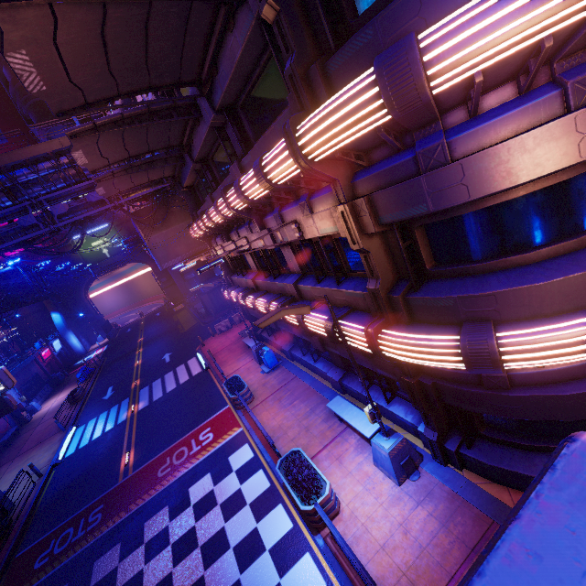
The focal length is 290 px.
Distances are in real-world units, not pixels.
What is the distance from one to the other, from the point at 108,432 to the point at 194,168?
58.3ft

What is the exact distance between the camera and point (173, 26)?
643cm

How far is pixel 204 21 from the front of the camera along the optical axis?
660 centimetres

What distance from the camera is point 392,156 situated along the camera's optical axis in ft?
17.6

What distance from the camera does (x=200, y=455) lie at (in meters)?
13.4

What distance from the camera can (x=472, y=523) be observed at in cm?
680

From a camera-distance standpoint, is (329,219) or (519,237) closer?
(519,237)

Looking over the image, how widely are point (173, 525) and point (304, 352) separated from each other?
8894mm

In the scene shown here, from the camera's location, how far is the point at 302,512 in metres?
8.50

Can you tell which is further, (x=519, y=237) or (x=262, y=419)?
(x=262, y=419)

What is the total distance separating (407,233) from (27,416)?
38.3 metres

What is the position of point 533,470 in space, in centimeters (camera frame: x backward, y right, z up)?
(-662, 543, -400)

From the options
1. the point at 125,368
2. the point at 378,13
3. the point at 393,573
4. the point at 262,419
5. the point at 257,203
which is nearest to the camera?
the point at 378,13

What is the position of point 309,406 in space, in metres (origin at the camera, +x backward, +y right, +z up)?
(-12.98, 0.71, -5.01)

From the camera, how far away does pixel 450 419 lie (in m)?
8.05

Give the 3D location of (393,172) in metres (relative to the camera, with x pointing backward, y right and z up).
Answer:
(-5.36, 1.83, 2.20)

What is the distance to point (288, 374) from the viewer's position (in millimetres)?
16109

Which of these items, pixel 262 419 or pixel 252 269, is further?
pixel 252 269

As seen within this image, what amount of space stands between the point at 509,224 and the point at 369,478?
784 centimetres

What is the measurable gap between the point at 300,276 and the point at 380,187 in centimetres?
597

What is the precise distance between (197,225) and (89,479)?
47.9 ft

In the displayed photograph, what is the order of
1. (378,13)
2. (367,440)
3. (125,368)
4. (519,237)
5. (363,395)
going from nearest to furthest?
(378,13)
(519,237)
(367,440)
(363,395)
(125,368)

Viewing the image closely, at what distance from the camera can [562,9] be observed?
328 cm
